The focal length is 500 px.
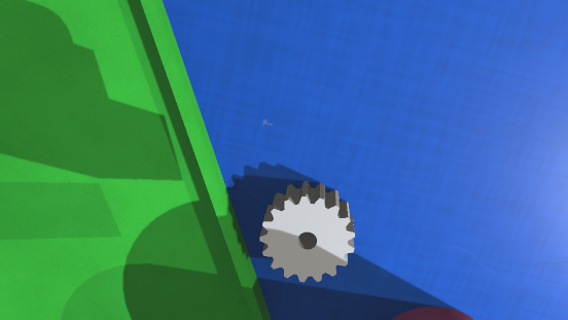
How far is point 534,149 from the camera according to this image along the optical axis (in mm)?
181

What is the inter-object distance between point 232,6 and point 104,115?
0.06m

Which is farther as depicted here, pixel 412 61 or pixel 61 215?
pixel 61 215

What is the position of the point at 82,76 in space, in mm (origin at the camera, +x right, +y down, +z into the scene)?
(-72, -30, 183)

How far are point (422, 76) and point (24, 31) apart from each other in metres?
0.14

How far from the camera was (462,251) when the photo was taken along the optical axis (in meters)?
0.20

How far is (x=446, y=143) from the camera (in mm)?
183

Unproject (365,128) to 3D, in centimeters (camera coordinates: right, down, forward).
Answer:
(3.0, -1.2, 18.3)

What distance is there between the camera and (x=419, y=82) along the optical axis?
0.18 meters

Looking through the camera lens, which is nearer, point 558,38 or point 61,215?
point 558,38

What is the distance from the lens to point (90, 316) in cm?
21.5

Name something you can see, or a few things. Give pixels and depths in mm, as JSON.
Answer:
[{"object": "gear", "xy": [313, 219], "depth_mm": 179}]

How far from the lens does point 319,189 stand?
185mm

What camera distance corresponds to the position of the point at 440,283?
0.658 feet

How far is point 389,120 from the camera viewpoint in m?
0.18

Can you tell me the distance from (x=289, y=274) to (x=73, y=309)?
0.10 metres

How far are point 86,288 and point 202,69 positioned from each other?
0.345ft
